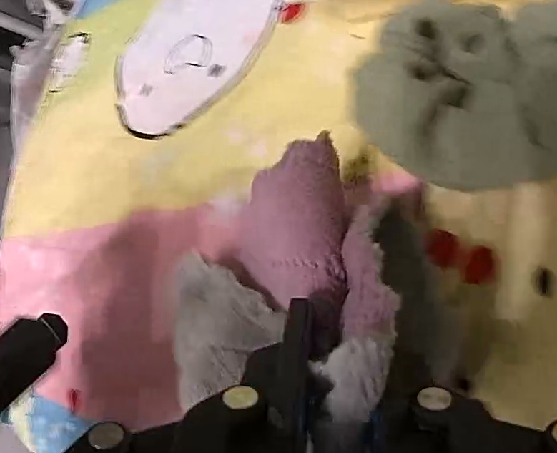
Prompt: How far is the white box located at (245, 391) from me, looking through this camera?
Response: There isn't a white box in this view.

Prompt: Find a green-grey plush. Give the pixel, then the depth in cm.
Response: (492, 94), 11.1 cm

